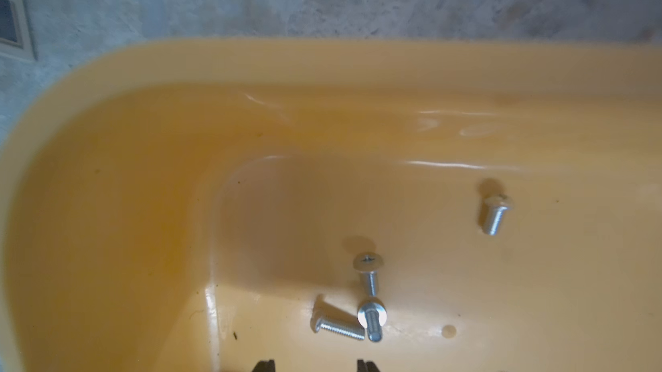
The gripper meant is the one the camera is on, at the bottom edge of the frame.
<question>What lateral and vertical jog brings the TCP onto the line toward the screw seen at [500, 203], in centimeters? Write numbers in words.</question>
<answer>right: six centimetres, up: five centimetres</answer>
